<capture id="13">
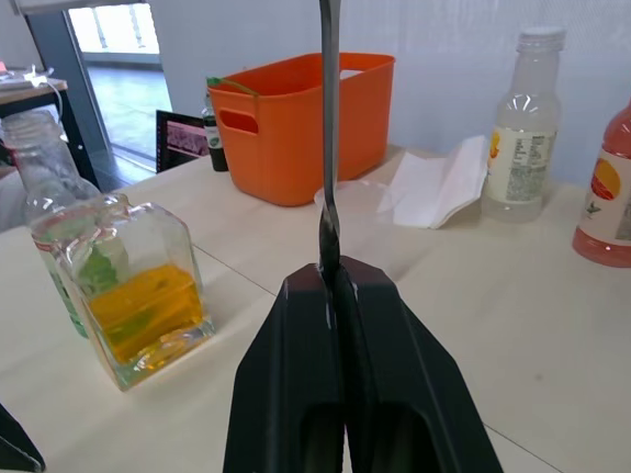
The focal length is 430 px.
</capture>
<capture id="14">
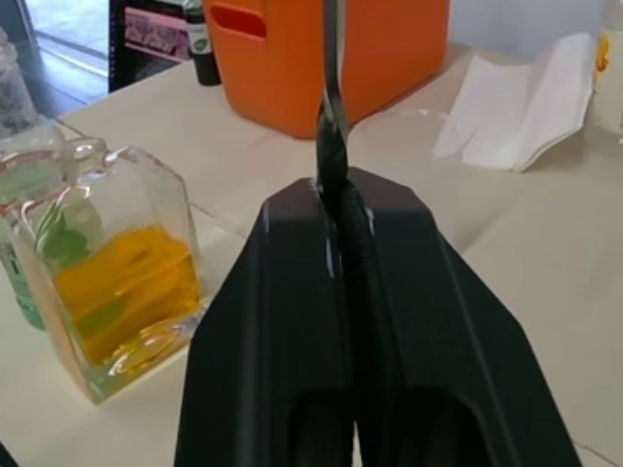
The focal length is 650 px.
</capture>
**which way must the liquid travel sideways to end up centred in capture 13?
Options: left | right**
right

